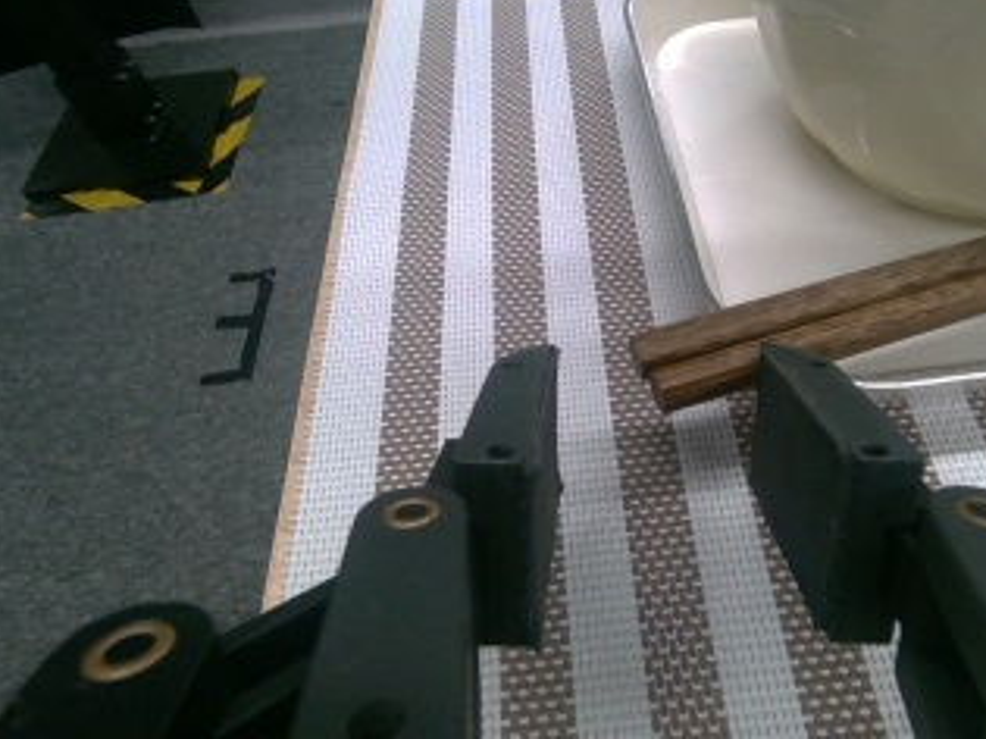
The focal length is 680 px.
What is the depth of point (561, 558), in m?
0.117
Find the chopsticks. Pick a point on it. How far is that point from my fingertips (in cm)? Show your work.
Where the fingertips would meet: at (647, 408), depth ≈ 11.4 cm
Chopsticks: at (931, 286), depth ≈ 10.3 cm
Ahead = object depth - fingertip depth = 10.3 - 11.4 = -1.1 cm
Right of the fingertips ≈ 4.2 cm
Down from the fingertips ≈ -1.9 cm
Total distance = sqrt(ahead^2 + right^2 + down^2) = sqrt((-1.1)^2 + 4.2^2 + (-1.9)^2) = 4.7 cm
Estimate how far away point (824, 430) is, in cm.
7.6
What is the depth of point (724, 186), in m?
0.163
